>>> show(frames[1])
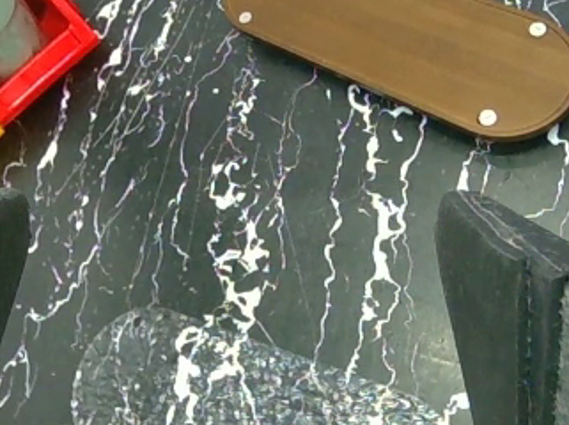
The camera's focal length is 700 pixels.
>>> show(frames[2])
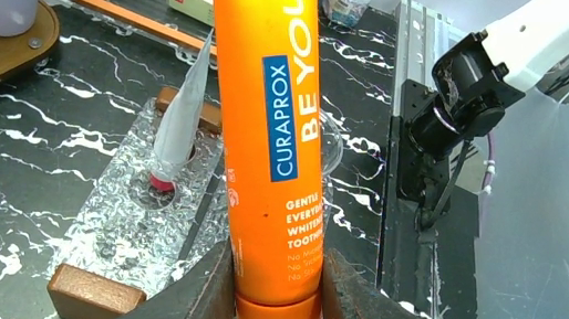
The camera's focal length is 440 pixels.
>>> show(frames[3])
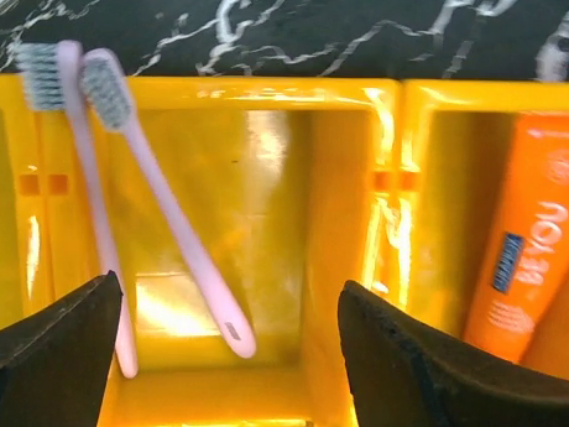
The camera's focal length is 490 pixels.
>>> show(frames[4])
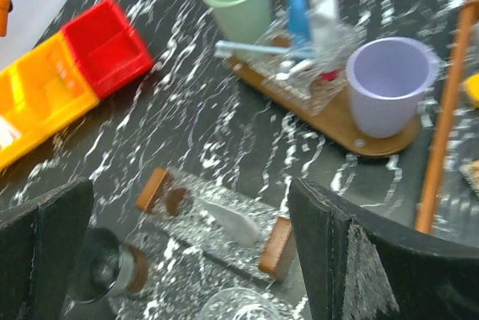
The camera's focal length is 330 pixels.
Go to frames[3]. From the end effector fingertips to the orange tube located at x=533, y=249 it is 6 in.
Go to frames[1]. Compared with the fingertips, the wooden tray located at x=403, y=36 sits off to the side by 4 in to the right.
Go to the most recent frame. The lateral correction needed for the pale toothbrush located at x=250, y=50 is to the right.
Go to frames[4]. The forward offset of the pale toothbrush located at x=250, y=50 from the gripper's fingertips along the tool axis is 11 in.
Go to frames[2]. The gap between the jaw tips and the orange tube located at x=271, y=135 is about 2 in.
